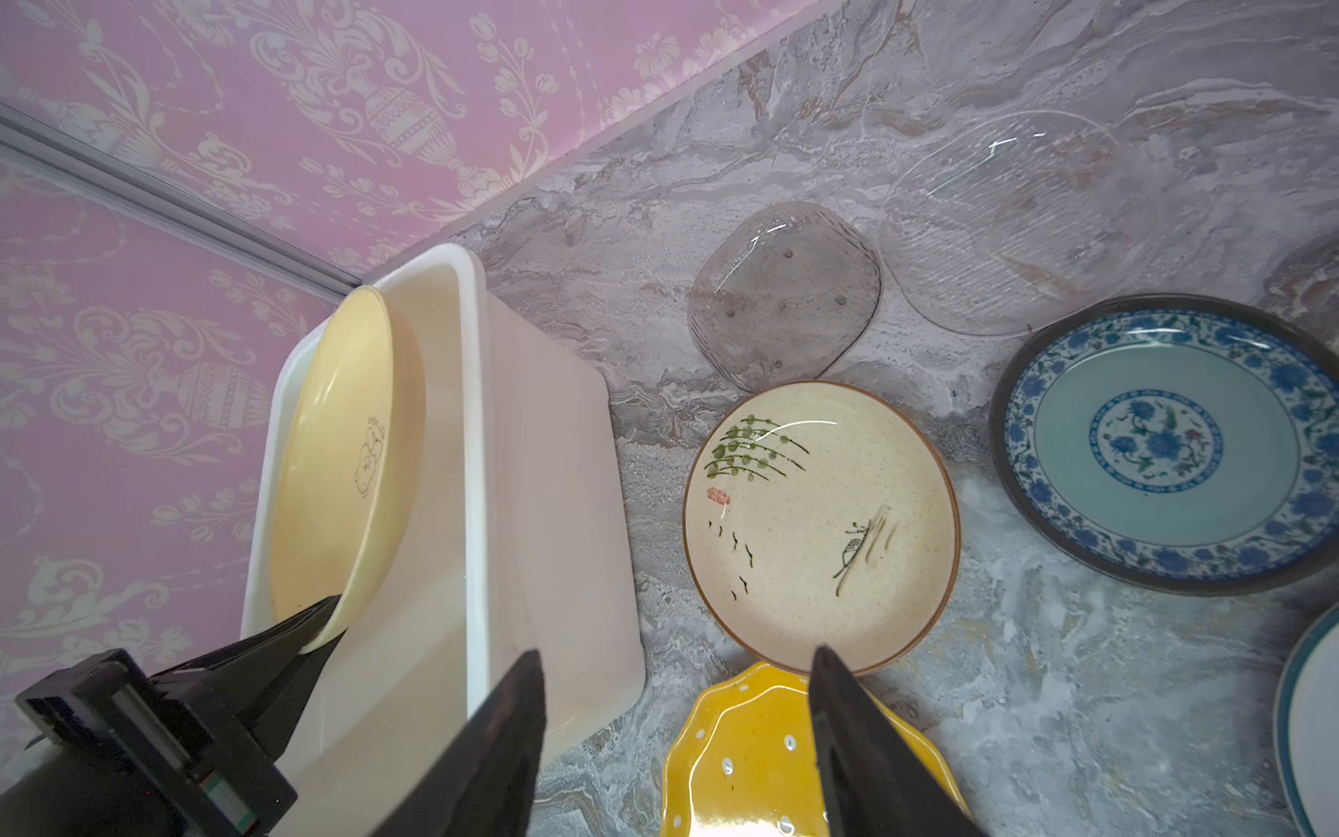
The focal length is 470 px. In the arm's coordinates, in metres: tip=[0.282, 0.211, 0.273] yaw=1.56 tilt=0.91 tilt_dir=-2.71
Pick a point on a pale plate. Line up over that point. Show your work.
Pale plate: at (820, 507)
Going straight down, the gripper lands at: (860, 608)
Error right in the picture ≈ -0.019 m
Error up in the picture ≈ 0.063 m
Picture right, in the arm's axes = (cos(yaw), sin(yaw)) = (cos(1.56), sin(1.56)) = (0.011, 1.000)
Picture up, in the arm's axes = (-sin(yaw), cos(yaw)) = (-1.000, 0.011)
Move = error right * picture right + error up * picture up = -0.019 * (0.011, 1.000) + 0.063 * (-1.000, 0.011) = (-0.063, -0.018) m
Goal = tip + move = (0.282, 0.211) + (-0.063, -0.018) = (0.219, 0.193) m
Distance to move = sqrt((-0.063)^2 + (-0.018)^2) = 0.066 m
Lined up to begin with (within 0.02 m)? 0.066 >= 0.02, so no
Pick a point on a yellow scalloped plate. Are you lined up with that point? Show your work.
Yellow scalloped plate: at (741, 762)
Going straight down, the gripper lands at: (860, 608)
Error right in the picture ≈ -0.089 m
Error up in the picture ≈ -0.092 m
Picture right, in the arm's axes = (cos(yaw), sin(yaw)) = (cos(1.56), sin(1.56)) = (0.011, 1.000)
Picture up, in the arm's axes = (-sin(yaw), cos(yaw)) = (-1.000, 0.011)
Move = error right * picture right + error up * picture up = -0.089 * (0.011, 1.000) + (-0.092) * (-1.000, 0.011) = (0.091, -0.090) m
Goal = tip + move = (0.282, 0.211) + (0.091, -0.090) = (0.373, 0.121) m
Distance to move = sqrt(0.091^2 + (-0.090)^2) = 0.128 m
Lined up (within 0.02 m)? 0.128 >= 0.02, so no
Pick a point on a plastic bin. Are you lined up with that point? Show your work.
Plastic bin: at (509, 577)
Going straight down, the gripper lands at: (860, 608)
Error right in the picture ≈ -0.164 m
Error up in the picture ≈ 0.020 m
Picture right, in the arm's axes = (cos(yaw), sin(yaw)) = (cos(1.56), sin(1.56)) = (0.011, 1.000)
Picture up, in the arm's axes = (-sin(yaw), cos(yaw)) = (-1.000, 0.011)
Move = error right * picture right + error up * picture up = -0.164 * (0.011, 1.000) + 0.020 * (-1.000, 0.011) = (-0.022, -0.164) m
Goal = tip + move = (0.282, 0.211) + (-0.022, -0.164) = (0.260, 0.047) m
Distance to move = sqrt((-0.022)^2 + (-0.164)^2) = 0.165 m
Lined up (within 0.02 m)? 0.165 >= 0.02, so no
